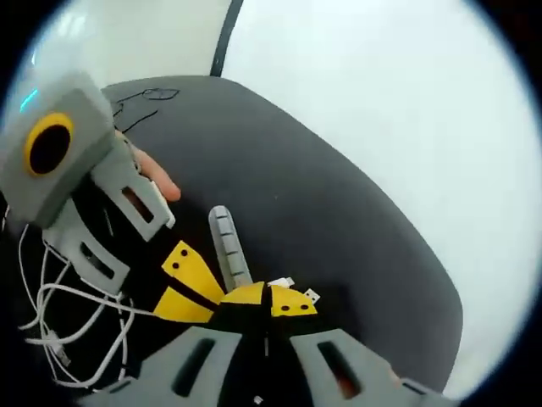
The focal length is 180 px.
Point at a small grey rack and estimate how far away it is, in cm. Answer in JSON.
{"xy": [229, 246], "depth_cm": 12.8}
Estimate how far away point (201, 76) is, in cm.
57.7
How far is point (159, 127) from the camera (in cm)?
22.7
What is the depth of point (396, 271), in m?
0.166
